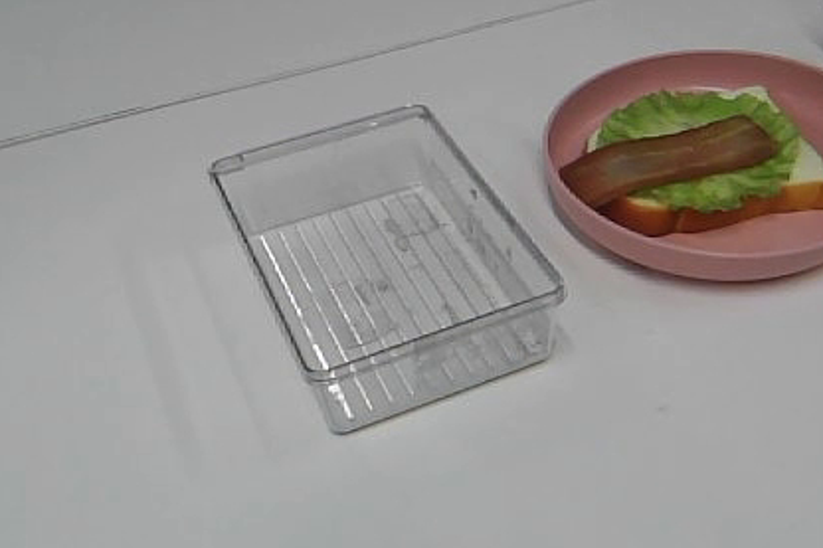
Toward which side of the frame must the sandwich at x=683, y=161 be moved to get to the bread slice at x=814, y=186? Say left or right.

Right

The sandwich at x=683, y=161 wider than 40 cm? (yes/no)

No

